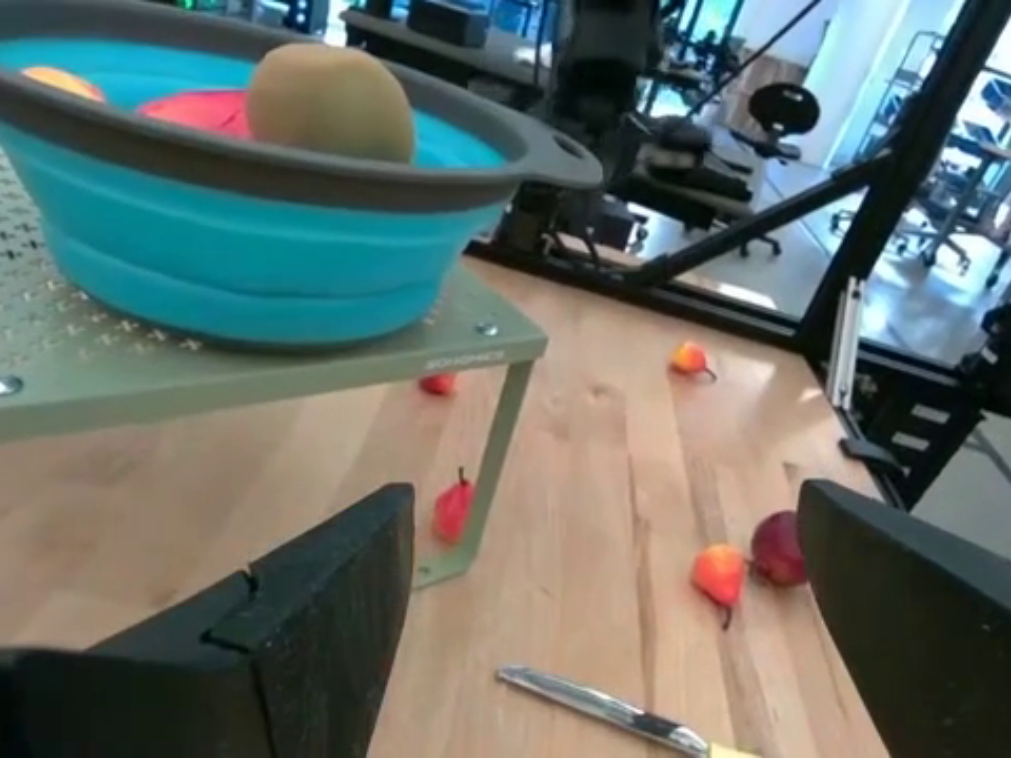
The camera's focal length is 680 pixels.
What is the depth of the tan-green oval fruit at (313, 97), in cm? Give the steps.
True span ~ 5.2 cm
Opposite edges: (250, 88), (408, 111)
Span in pixels = sqrt((408 - 250)**2 + (111 - 88)**2) = 160 px
Depth = focal length * true span / span in pixels = 680 * 5.2 / 160 = 22.1 cm
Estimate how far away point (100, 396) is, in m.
0.196
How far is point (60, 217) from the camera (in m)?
0.197
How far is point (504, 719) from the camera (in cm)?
31.3
